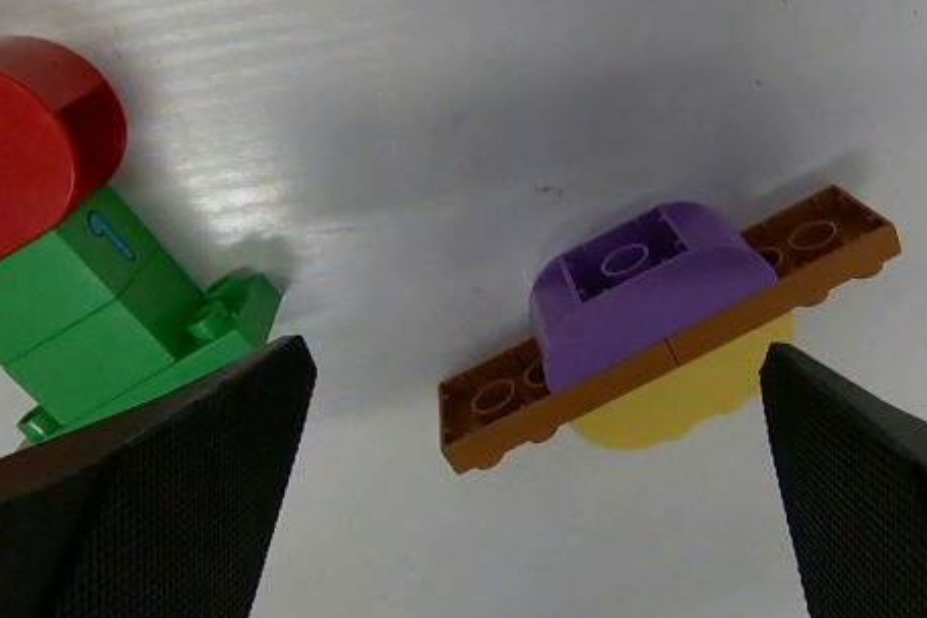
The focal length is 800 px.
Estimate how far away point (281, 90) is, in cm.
18.9
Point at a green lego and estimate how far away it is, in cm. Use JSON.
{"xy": [82, 265], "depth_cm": 16.7}
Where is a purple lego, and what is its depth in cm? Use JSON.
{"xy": [614, 295], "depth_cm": 19.2}
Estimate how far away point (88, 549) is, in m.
0.080
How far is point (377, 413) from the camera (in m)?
0.229
